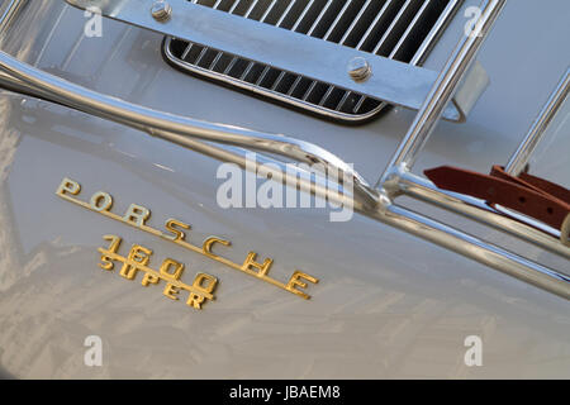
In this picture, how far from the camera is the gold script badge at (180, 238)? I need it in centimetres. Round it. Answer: 103 centimetres
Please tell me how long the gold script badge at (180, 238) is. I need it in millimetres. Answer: 230 millimetres
